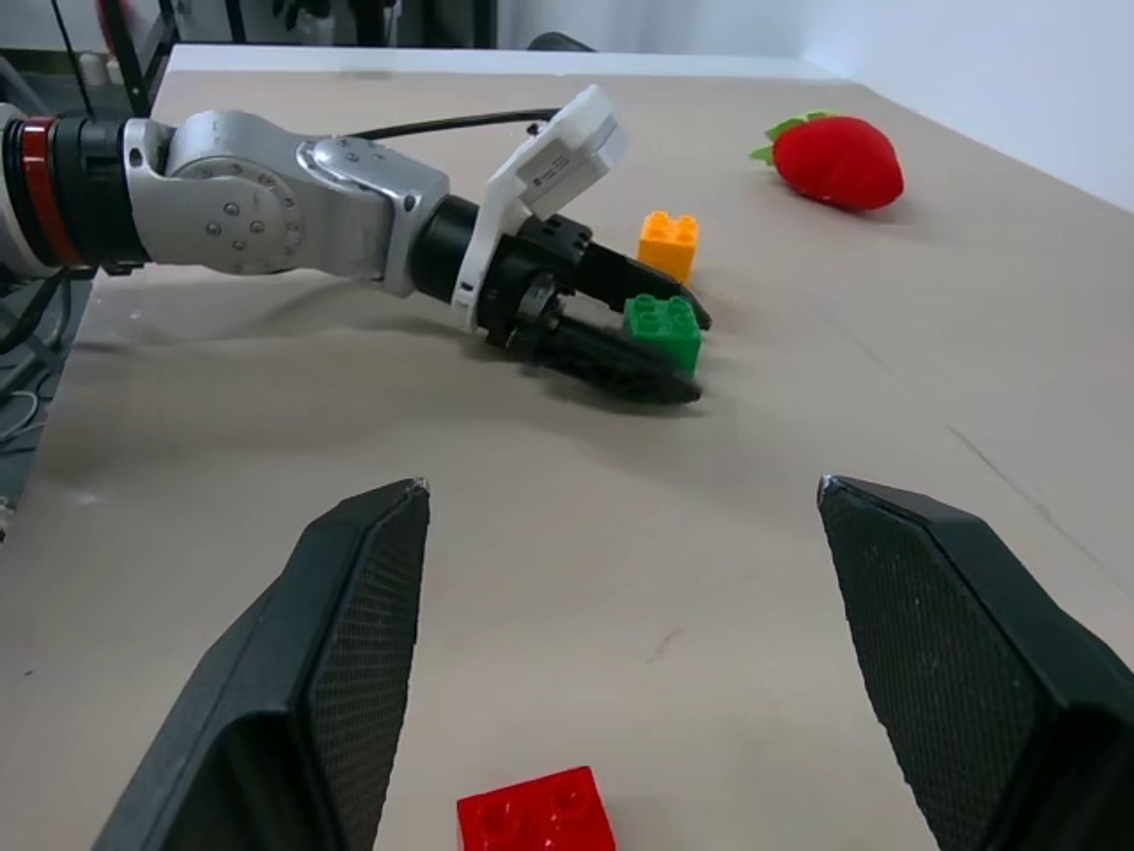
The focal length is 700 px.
How much does the red strawberry seen at (835, 162) measure along its longest side? A rough figure will do.
101 millimetres

between the red cube seen at (535, 818) and the yellow-orange cube seen at (668, 245) which is further from camera
The yellow-orange cube

How wide is the red strawberry seen at (835, 162), for grasping purposes? A rough figure will do.
60 millimetres

How far into the scene is the green cube seen at (661, 332), counting from the camera? A rough figure will do.
304 millimetres

depth of the red strawberry seen at (835, 162)
A rough figure will do.
489 millimetres

